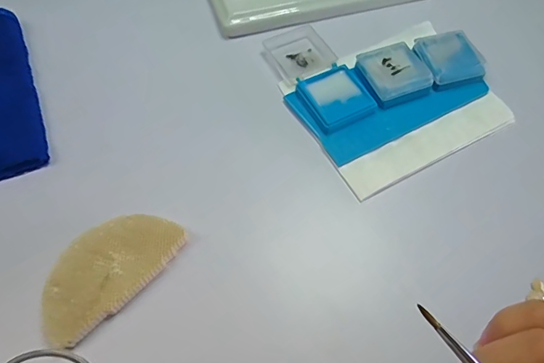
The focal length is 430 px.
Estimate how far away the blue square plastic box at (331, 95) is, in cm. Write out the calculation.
Edges: (320, 73), (353, 122)
Real size ≈ 4.0 cm
Size in pixels = √((353 - 320)² + (122 - 73)²) = 59 px
Depth = focal length · real size / size in pixels = 430 · 4.0 / 59 = 29.2 cm
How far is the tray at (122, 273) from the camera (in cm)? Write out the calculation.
Edges: (44, 341), (170, 220)
Real size ≈ 9.0 cm
Size in pixels = √((170 - 44)² + (341 - 220)²) = 175 px
Depth = focal length · real size / size in pixels = 430 · 9.0 / 175 = 22.1 cm
